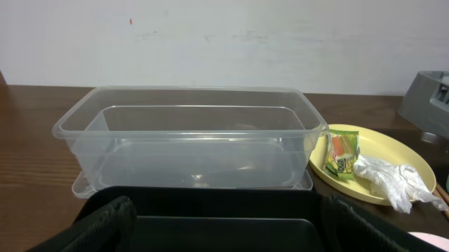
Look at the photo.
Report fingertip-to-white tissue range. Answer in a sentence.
It measures 294 mm.
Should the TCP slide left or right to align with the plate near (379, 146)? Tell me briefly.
Right, as far as I can tell.
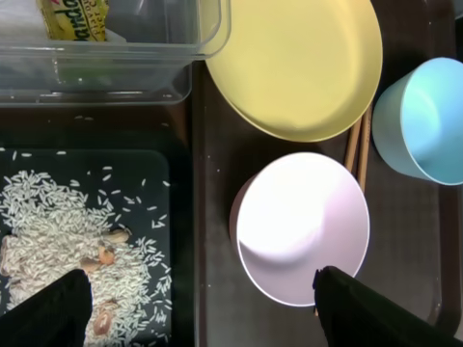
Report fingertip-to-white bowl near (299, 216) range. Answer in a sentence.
It measures 216 mm.
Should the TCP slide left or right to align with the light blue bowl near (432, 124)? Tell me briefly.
Right, as far as I can tell.
